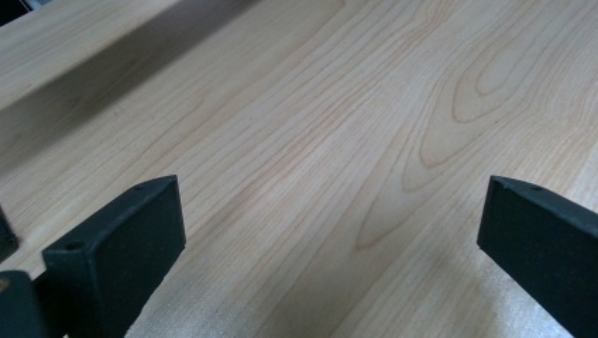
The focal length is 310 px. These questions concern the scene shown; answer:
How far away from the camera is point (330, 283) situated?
0.126 metres

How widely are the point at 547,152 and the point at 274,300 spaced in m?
0.147

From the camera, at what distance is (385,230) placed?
136 millimetres

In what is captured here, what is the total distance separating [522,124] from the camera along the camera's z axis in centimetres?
15.9

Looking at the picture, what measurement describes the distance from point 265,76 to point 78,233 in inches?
6.88

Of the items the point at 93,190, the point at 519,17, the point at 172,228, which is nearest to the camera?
the point at 172,228

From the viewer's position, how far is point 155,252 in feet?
0.269

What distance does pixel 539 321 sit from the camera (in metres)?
0.105

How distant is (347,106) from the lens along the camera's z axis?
0.187m

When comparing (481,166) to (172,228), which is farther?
(481,166)

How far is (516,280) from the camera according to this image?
7.5cm

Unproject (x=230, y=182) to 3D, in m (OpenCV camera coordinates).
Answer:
(-0.036, 0.007, 0.164)

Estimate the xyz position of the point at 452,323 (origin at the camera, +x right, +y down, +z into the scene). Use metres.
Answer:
(0.057, 0.057, 0.111)

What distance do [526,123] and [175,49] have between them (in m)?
0.259

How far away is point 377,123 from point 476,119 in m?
0.053

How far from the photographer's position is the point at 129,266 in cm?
7.0

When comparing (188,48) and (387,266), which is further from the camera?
(188,48)
